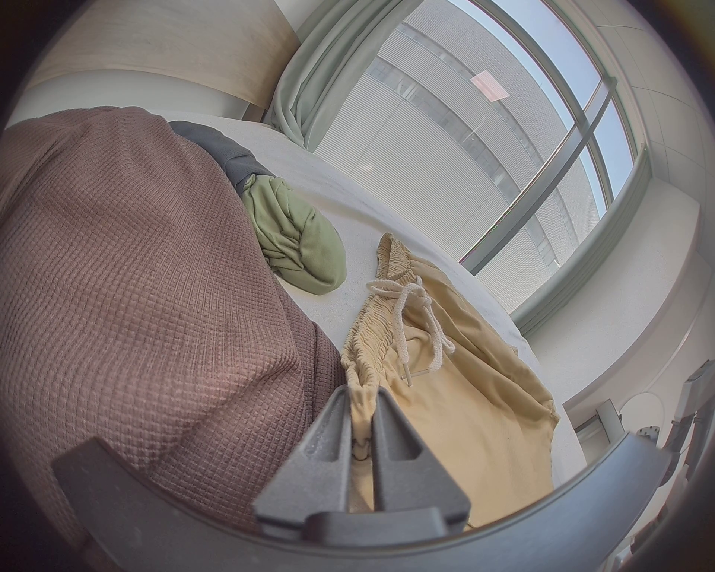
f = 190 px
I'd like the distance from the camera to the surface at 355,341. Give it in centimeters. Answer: 10.5 cm.
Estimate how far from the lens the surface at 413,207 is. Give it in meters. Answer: 1.162 m.
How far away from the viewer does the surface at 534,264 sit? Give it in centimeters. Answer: 124.8 cm.
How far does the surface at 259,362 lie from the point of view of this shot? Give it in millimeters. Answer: 65 mm.
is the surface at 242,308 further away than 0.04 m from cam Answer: Yes.
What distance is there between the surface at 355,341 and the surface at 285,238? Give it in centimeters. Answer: 9.8 cm.
